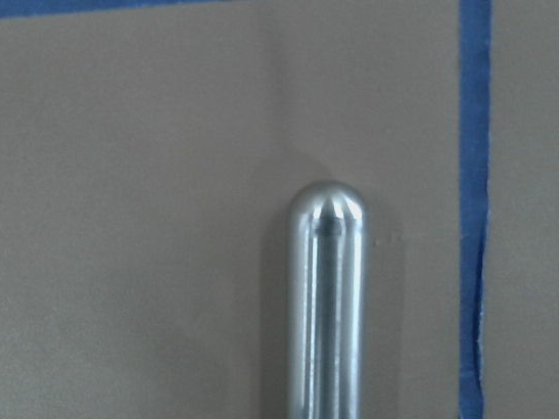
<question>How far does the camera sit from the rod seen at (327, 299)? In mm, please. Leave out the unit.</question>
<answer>152</answer>
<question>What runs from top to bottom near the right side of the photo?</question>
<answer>It is a narrow blue strip.</answer>
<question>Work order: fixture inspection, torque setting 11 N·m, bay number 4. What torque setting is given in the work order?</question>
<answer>The torque setting given in the work order is 11 N·m.</answer>
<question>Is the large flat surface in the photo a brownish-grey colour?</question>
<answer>Yes, the large flat surface is brownish-grey.</answer>
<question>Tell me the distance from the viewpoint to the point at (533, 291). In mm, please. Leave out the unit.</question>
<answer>162</answer>
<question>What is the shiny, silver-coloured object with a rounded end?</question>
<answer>It appears to be a metal rod.</answer>
